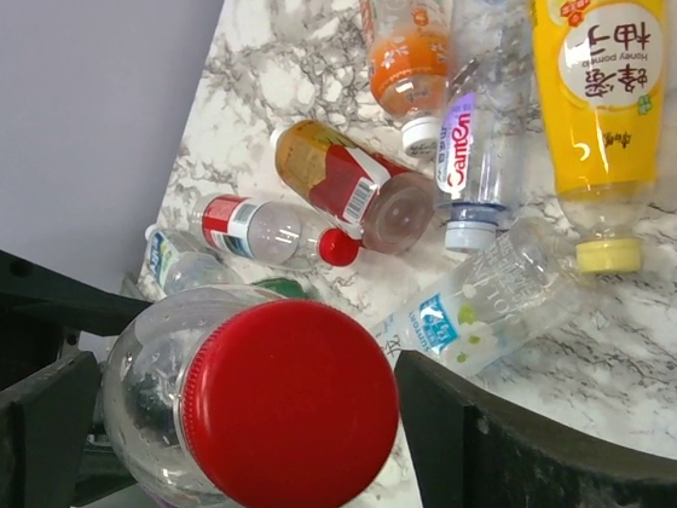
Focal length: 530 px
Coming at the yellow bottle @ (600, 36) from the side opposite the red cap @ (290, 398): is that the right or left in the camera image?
right

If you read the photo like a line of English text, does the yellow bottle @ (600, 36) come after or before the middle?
after

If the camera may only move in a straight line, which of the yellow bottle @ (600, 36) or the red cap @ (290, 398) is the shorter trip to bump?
the red cap

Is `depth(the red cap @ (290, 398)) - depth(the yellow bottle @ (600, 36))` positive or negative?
negative

